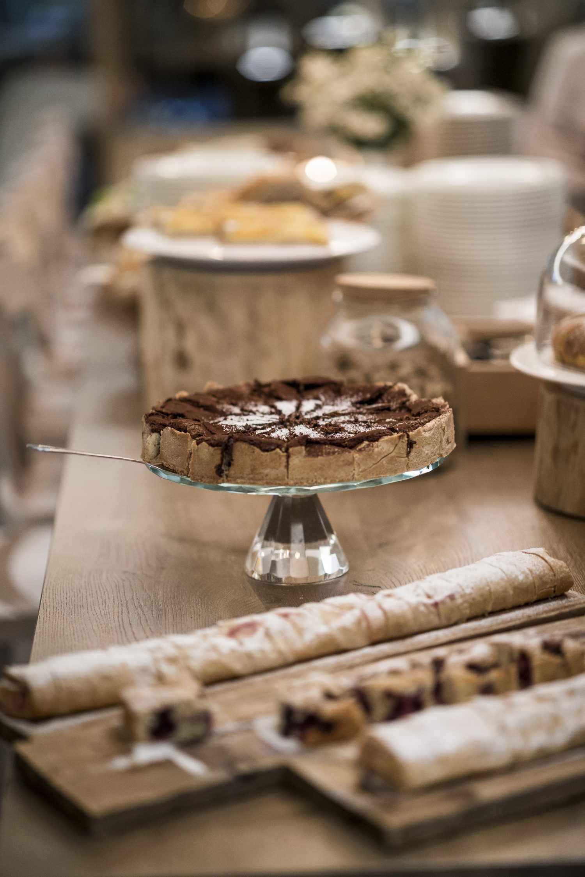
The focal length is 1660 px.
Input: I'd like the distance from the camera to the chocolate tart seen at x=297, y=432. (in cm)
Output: The chocolate tart seen at x=297, y=432 sits 153.5 centimeters from the camera.
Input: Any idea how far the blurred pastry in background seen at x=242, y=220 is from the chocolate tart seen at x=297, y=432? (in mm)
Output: The distance separating the blurred pastry in background seen at x=242, y=220 and the chocolate tart seen at x=297, y=432 is roughly 613 millimeters.
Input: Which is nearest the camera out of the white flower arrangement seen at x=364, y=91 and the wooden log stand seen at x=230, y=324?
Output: Depth-wise, of the white flower arrangement seen at x=364, y=91 and the wooden log stand seen at x=230, y=324, the nearer is the wooden log stand.
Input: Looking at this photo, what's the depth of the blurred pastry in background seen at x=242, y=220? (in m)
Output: The distance from the camera to the blurred pastry in background seen at x=242, y=220 is 2.082 meters.
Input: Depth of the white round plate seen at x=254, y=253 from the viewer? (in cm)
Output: The estimated depth of the white round plate seen at x=254, y=253 from the camera is 201.7 centimeters.
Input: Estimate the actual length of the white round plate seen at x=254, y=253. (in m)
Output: The span of the white round plate seen at x=254, y=253 along its longest direction is 0.312 meters.
